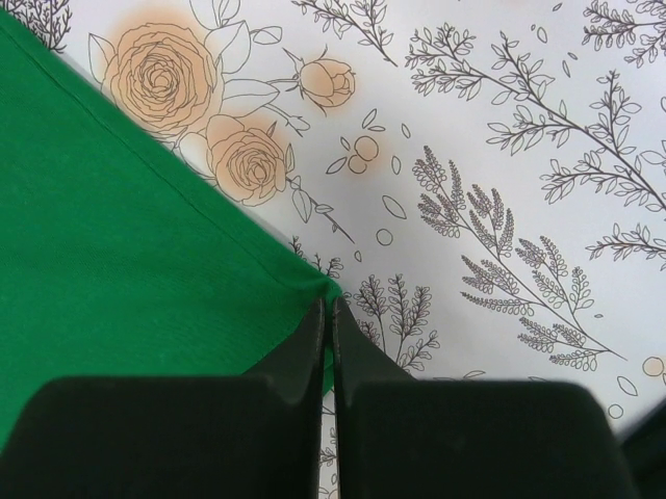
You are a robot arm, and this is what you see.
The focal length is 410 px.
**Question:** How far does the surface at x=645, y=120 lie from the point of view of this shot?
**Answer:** ~0.142 meters

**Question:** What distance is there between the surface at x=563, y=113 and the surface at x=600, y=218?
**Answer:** ~0.041 meters

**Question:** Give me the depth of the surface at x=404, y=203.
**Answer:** ~0.147 meters

